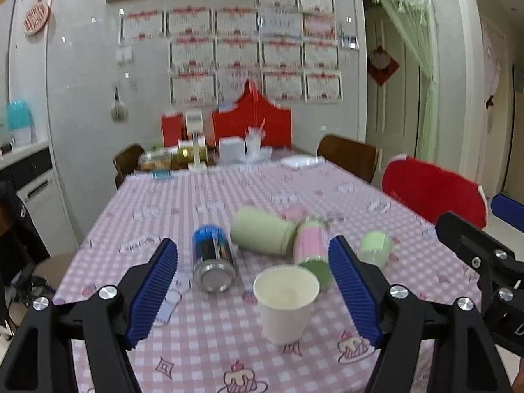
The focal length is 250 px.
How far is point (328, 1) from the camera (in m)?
1.366
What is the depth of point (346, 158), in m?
1.108
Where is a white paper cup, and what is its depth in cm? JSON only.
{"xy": [285, 290], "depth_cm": 29.7}
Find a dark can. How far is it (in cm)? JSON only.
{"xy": [213, 264], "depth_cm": 35.0}
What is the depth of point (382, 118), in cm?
227.3
